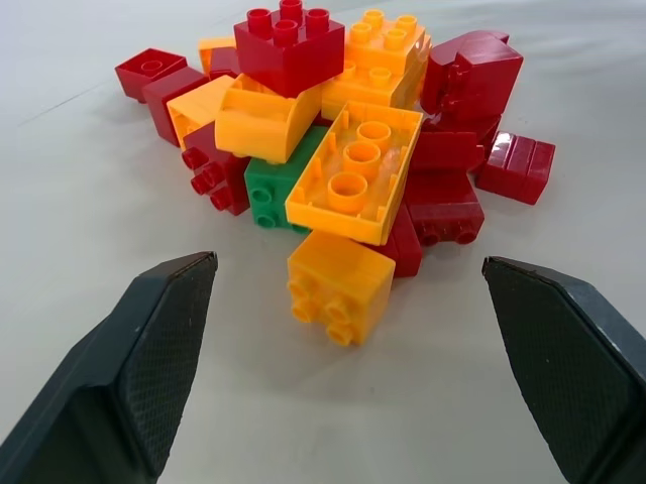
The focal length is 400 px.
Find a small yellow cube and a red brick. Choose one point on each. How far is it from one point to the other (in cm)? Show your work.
Small yellow cube: at (337, 285), depth ≈ 12.3 cm
Red brick: at (217, 176), depth ≈ 16.2 cm
Difference across the image ≈ 6.2 cm
Depth difference = 16.2 − 12.3 = 3.9 cm
Total distance = √(difference across the image² + depth difference²) = √(6.2² + 3.9²) = 7.3 cm
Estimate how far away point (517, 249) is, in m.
0.15
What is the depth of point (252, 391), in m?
0.12
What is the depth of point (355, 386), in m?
0.12
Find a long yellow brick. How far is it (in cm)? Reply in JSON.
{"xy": [354, 174], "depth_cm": 12.3}
